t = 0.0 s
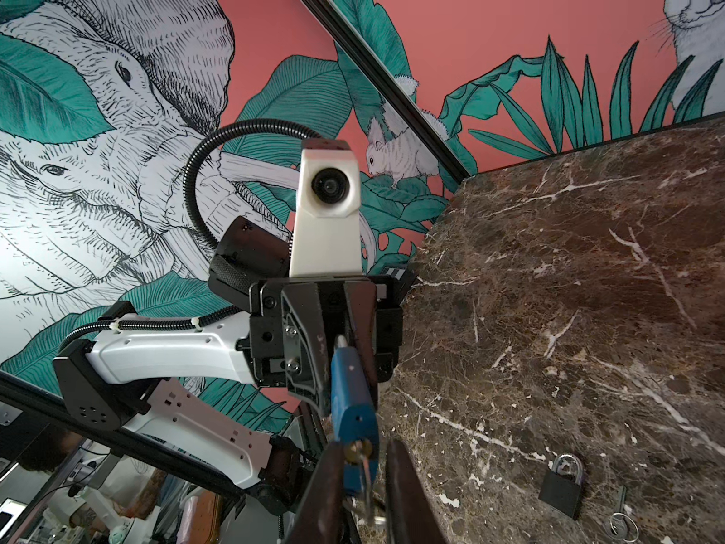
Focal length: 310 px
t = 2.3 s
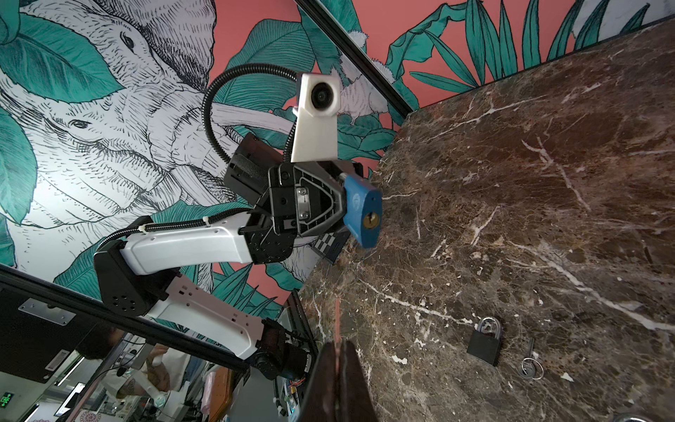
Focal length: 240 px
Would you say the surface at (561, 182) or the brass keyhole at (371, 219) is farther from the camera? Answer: surface at (561, 182)
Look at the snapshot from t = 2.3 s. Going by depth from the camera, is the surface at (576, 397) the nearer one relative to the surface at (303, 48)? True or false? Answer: true
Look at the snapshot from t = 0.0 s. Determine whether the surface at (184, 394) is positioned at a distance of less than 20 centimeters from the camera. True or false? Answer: false
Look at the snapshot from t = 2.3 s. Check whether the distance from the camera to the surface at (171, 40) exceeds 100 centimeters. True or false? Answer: false
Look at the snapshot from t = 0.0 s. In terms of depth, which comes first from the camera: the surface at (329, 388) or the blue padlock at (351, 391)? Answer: blue padlock at (351, 391)
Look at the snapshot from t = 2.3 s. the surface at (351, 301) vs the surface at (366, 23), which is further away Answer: surface at (366, 23)
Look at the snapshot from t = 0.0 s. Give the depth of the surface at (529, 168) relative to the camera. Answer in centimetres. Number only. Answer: 64.8
